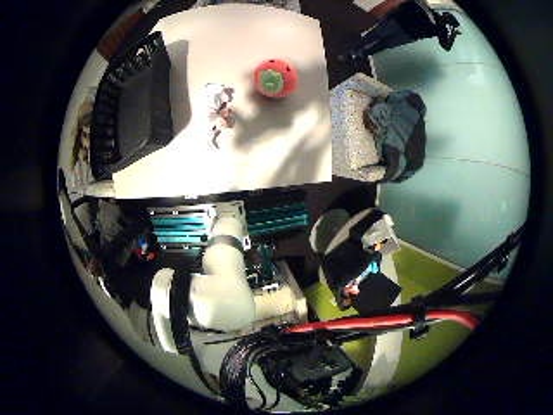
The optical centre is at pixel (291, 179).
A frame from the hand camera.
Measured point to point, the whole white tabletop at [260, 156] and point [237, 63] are 316 mm apart.
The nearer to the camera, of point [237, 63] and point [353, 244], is point [237, 63].
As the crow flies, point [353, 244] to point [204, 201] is 1014 mm.
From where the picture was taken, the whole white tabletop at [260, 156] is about 374 mm away.
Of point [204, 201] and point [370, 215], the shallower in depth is point [204, 201].
